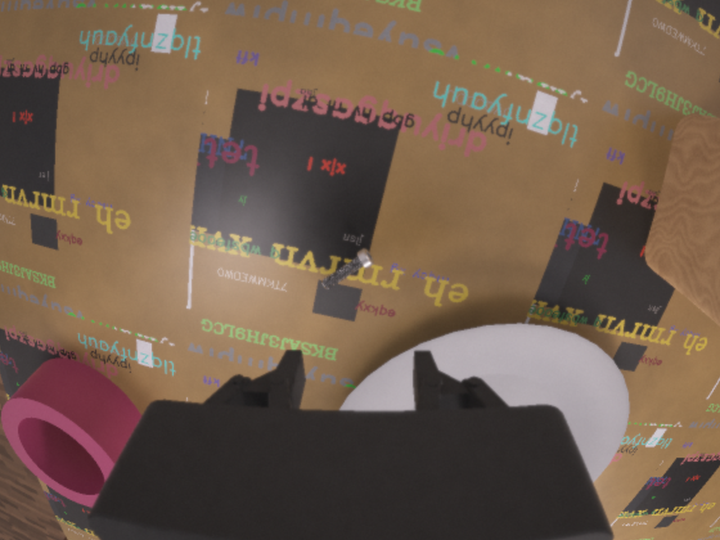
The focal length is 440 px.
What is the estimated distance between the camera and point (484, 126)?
0.194m

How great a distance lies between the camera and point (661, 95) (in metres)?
0.179

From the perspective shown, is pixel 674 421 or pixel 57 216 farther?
pixel 674 421

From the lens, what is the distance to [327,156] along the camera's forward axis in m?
0.203

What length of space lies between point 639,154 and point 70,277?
337 millimetres

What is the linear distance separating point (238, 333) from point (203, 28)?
0.164m

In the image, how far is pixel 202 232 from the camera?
0.221 metres

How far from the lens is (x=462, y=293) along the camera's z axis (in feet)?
0.750

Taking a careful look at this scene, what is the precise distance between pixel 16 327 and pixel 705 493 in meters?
0.635

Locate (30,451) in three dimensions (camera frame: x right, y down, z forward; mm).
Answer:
(-249, 135, 247)

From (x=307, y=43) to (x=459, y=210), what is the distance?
0.354 ft

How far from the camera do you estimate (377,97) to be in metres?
0.191

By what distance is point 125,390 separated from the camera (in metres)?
0.269

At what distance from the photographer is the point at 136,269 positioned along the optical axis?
231 mm

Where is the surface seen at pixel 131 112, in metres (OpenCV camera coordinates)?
(-0.118, -0.080, 0.196)

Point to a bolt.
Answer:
(349, 269)
